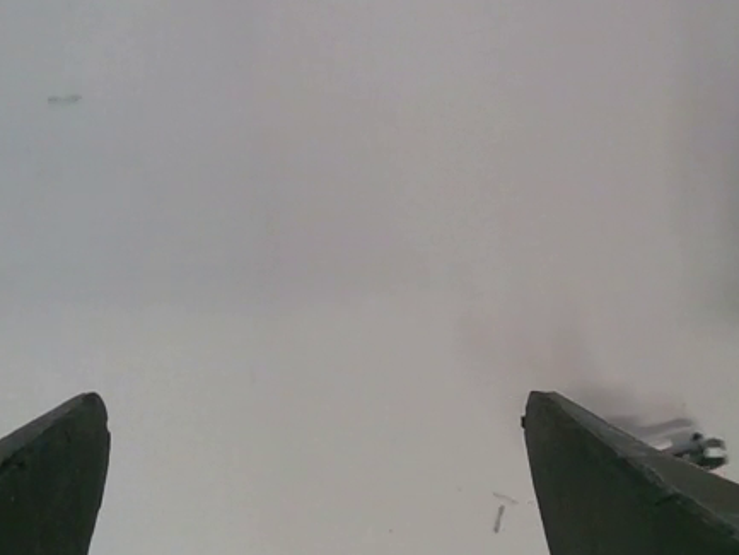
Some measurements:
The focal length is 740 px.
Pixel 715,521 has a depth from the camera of 3.2 inches.
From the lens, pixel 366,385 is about 12.3 inches away.
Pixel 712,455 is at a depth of 15.1 inches.
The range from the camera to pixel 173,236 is 11.4 inches.
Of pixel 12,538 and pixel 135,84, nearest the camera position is pixel 12,538.
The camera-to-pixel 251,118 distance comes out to 12.4 inches.
